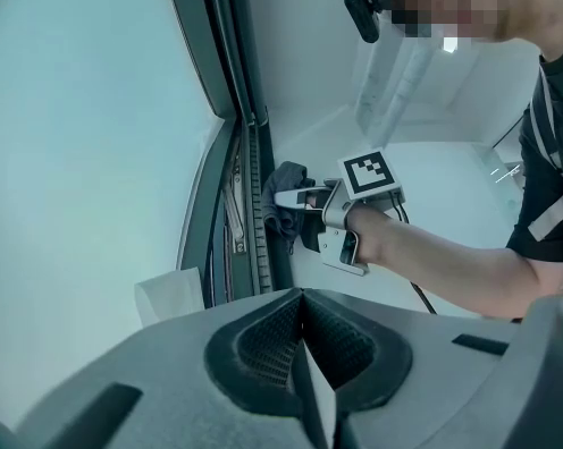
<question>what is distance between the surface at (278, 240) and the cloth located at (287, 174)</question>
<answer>124 mm</answer>
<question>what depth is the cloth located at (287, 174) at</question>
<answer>299 mm</answer>
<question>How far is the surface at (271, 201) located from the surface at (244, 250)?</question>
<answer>94 mm</answer>
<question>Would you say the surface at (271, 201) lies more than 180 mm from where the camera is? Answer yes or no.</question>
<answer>Yes</answer>
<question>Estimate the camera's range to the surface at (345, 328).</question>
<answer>71 mm</answer>
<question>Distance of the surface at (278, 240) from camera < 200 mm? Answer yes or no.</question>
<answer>No</answer>
